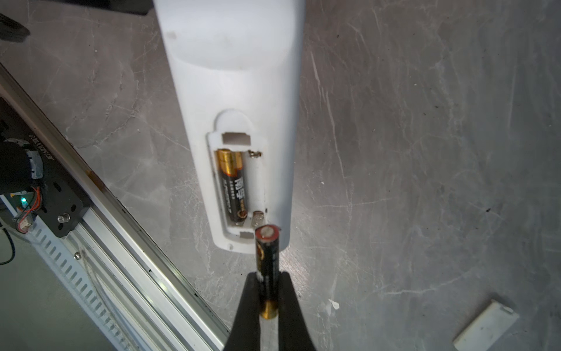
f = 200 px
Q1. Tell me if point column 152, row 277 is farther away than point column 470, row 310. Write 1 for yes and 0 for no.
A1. 1

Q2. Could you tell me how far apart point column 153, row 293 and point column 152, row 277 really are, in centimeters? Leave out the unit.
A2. 1.9

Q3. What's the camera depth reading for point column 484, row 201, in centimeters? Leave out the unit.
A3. 18.5

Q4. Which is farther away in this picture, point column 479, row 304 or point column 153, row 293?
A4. point column 153, row 293

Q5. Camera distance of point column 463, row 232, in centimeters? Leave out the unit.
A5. 19.0

